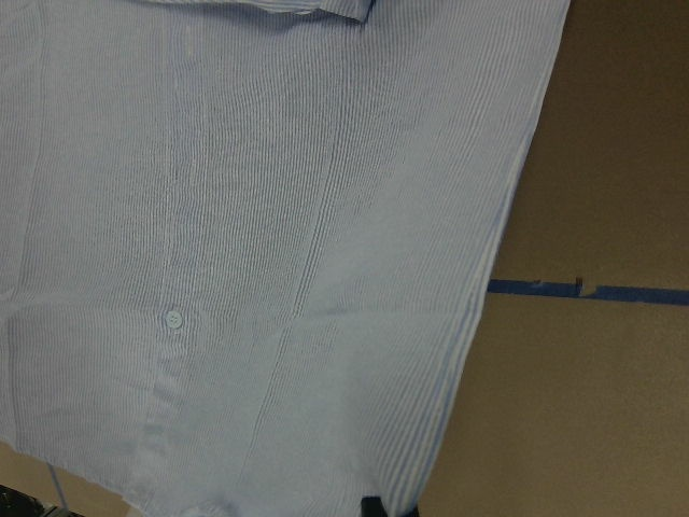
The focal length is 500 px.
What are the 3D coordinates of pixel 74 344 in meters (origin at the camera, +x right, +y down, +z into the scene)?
(-0.235, 0.076, 0.431)

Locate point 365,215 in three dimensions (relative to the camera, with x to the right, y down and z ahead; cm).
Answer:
(1.3, -2.7, 33.1)

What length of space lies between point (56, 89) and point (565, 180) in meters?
0.423

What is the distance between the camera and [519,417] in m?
0.371

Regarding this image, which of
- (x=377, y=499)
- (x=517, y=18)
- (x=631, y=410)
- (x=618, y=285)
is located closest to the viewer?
(x=377, y=499)

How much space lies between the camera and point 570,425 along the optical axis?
357mm

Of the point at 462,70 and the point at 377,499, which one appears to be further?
the point at 462,70

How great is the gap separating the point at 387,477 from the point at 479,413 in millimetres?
230

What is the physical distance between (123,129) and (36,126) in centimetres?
11.0

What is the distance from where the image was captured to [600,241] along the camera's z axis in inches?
12.13

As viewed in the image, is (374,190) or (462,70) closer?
(462,70)

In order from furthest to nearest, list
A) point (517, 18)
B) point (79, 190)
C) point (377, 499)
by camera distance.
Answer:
1. point (79, 190)
2. point (517, 18)
3. point (377, 499)

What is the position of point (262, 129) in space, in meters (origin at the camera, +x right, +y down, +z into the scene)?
(-0.058, -0.089, 0.348)

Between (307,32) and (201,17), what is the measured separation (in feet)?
0.285

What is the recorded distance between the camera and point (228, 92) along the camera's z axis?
35.7 centimetres

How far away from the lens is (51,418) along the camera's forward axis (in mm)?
447

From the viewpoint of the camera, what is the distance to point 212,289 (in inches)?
14.76

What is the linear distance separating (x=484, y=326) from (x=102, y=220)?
326 millimetres

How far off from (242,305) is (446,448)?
0.203 meters

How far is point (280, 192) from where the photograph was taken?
1.146 feet

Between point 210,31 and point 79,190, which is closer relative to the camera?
point 210,31

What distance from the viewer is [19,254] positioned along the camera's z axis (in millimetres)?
475

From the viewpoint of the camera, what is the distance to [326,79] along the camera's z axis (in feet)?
1.067
